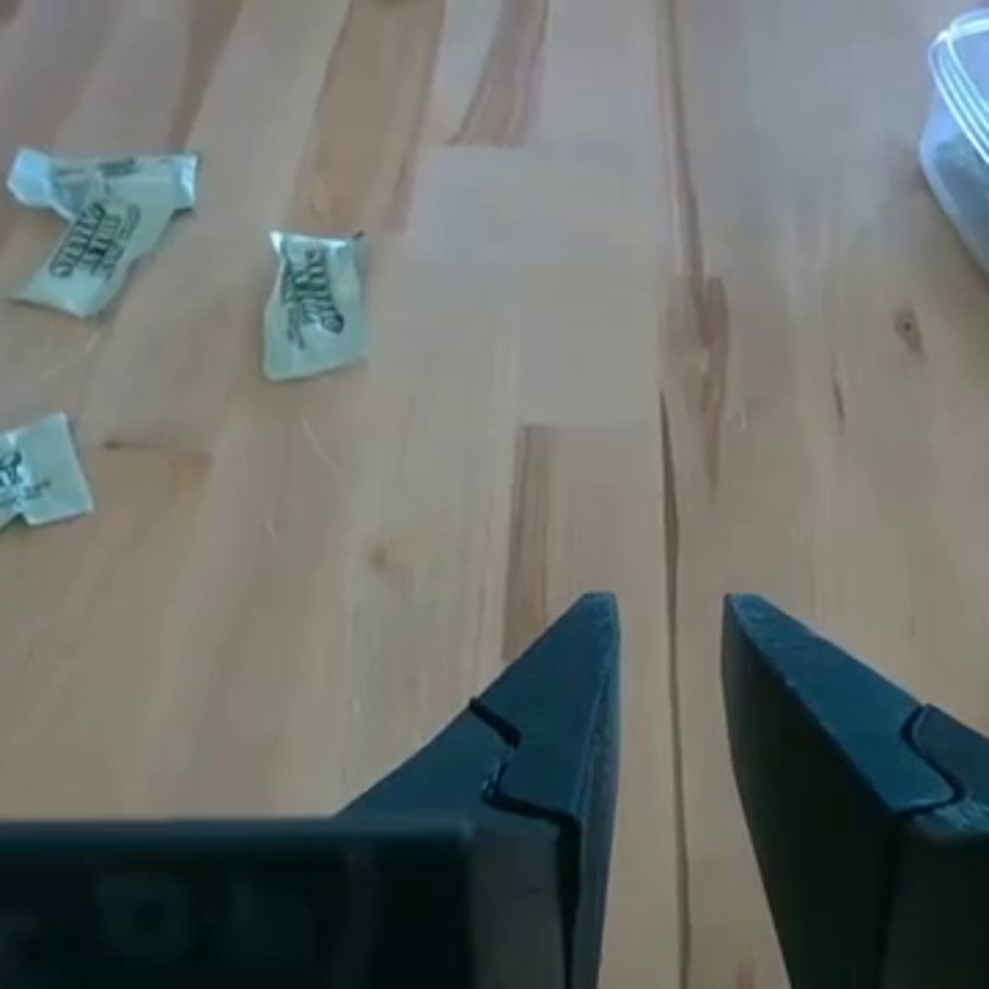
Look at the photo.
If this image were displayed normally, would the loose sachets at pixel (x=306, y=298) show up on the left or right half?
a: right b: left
b
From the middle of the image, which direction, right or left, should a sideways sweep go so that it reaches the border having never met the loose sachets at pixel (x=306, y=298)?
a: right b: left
a
